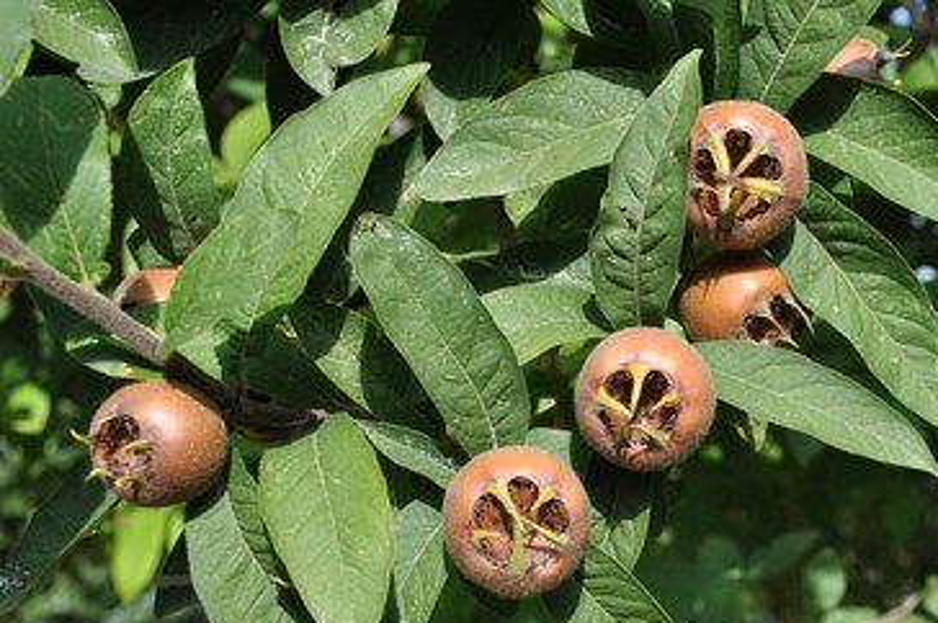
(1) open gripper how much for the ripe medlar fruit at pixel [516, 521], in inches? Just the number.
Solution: 1.5
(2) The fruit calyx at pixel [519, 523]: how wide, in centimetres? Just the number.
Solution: 2.5
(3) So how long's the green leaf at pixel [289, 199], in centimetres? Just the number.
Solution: 9.8
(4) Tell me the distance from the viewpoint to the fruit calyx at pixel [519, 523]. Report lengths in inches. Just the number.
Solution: 19.0
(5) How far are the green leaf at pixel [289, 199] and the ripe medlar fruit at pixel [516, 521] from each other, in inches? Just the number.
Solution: 4.4
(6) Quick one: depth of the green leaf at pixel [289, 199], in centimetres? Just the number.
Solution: 51.7
